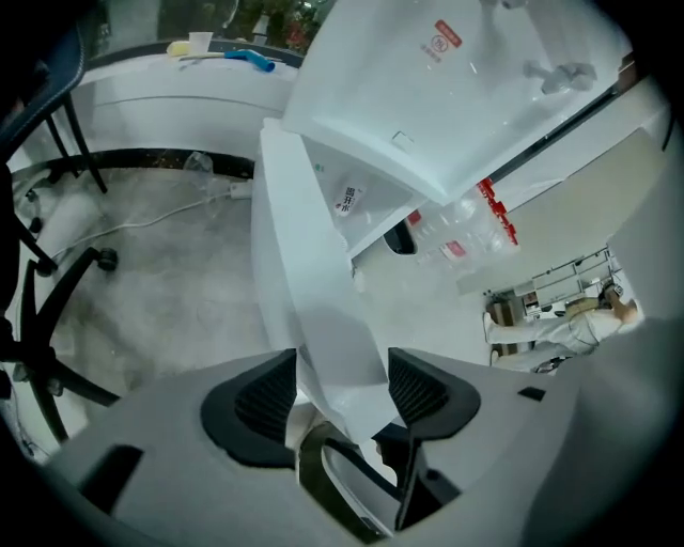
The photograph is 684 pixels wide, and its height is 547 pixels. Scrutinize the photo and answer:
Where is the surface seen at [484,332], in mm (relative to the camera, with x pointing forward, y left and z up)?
(1147, -1314, -571)

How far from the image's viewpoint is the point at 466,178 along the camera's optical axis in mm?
205

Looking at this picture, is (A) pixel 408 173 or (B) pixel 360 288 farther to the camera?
(B) pixel 360 288

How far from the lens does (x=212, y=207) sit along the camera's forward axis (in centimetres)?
40.8

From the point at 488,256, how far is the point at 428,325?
22.92 inches

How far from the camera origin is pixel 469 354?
2.999 ft

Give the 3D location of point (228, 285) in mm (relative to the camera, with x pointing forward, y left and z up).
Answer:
(391, 315, -41)

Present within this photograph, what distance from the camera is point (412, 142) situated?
176 mm

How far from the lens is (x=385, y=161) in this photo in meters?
0.175

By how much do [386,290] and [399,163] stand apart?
0.550 metres

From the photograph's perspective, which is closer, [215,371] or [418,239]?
[215,371]

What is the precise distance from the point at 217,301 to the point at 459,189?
1.951 ft

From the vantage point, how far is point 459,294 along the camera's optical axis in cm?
103.8

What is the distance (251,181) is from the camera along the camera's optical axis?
0.496m

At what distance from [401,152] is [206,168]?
21.42 inches

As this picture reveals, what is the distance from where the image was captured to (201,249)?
377 millimetres
